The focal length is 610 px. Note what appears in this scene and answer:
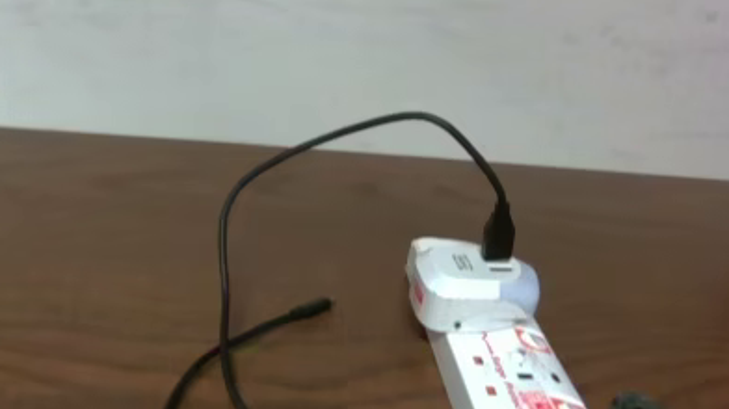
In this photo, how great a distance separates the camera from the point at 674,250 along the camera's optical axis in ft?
1.762

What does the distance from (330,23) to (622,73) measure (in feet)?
0.949

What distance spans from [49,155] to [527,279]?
439 millimetres

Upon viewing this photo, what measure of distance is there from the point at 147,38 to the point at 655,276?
47.9 centimetres

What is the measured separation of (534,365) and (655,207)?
0.341 metres

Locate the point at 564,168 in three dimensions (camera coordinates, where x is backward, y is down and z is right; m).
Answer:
(-0.668, -0.037, 0.206)

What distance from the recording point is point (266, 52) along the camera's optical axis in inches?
22.61

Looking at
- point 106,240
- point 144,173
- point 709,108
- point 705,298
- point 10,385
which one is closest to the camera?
point 10,385

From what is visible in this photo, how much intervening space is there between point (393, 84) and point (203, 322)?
0.331 meters

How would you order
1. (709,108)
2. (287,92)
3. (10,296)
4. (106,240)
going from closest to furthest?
1. (10,296)
2. (106,240)
3. (287,92)
4. (709,108)

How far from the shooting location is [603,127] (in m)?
0.655

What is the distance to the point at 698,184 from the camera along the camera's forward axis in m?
0.677

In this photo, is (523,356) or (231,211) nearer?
(523,356)

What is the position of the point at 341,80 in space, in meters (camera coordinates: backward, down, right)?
(-0.596, -0.120, -0.025)

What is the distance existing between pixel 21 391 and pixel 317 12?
410mm

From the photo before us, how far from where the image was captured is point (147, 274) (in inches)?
15.79

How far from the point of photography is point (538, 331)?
36.2cm

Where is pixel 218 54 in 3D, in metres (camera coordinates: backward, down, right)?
(-0.569, -0.142, -0.140)

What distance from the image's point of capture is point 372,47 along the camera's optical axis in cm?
58.7

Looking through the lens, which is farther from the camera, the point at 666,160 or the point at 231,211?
the point at 666,160

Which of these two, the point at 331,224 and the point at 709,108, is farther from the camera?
the point at 709,108

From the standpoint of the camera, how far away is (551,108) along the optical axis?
638mm

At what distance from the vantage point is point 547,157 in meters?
0.663
